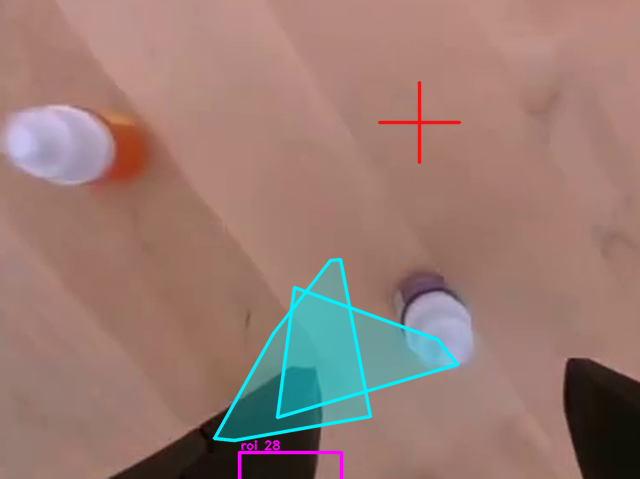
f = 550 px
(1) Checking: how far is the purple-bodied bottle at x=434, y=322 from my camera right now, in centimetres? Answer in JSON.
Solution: {"estimate_cm": 14.4}
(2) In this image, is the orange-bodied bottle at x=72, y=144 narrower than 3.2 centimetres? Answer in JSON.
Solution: {"estimate": true}
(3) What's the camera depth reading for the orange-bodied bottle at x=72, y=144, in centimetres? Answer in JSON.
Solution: {"estimate_cm": 12.2}
